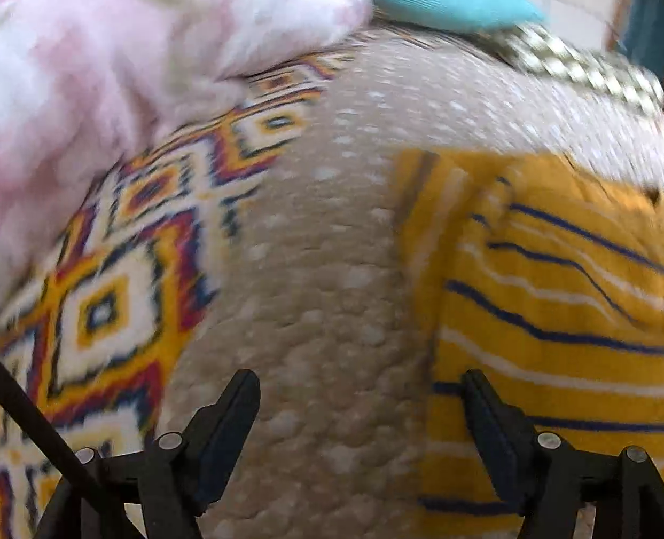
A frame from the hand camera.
Say the depth of pixel (223, 528). Roughly is fine. Reply in plain English. Answer: Along the camera's viewing axis, pixel (223, 528) is 0.10 m out.
nearer the camera? pixel (576, 76) or pixel (395, 364)
Reply in plain English. Answer: Of pixel (576, 76) and pixel (395, 364), the shallower in depth is pixel (395, 364).
Determine whether pixel (380, 60) is positioned at a distance of less than 0.88 m from the camera. (yes/no) Answer: Yes
farther from camera: pixel (522, 315) or pixel (564, 237)? Reply in plain English. Answer: Comparing pixel (564, 237) and pixel (522, 315), the more distant object is pixel (564, 237).
What is the distance between pixel (223, 528) and pixel (589, 175), measured point to point? Roughly is fine. Reply in plain English. Answer: Measured in 3D, the distance from pixel (223, 528) to pixel (589, 175) is 0.38 m.
Can you tell how far pixel (589, 175) is from the camera? Roughly is fine. Reply in plain English. Answer: The estimated depth of pixel (589, 175) from the camera is 0.23 m.
Based on this photo, what's the distance between pixel (522, 315) and pixel (576, 76)? Roughly is fine. Reply in plain English. Answer: The direct distance between pixel (522, 315) and pixel (576, 76) works out to 0.64 m.
